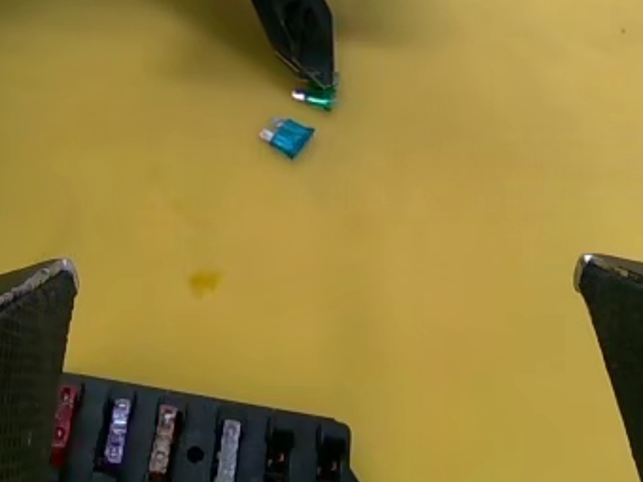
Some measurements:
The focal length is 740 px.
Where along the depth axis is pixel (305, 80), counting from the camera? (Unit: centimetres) ~33.3 cm.
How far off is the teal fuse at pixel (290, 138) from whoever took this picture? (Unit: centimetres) ~30.9 cm.
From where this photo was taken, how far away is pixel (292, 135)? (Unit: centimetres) ~31.0 cm.
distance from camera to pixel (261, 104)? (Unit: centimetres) ~32.1 cm.
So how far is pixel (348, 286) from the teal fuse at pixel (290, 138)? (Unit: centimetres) ~7.0 cm.
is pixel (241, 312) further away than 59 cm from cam No.
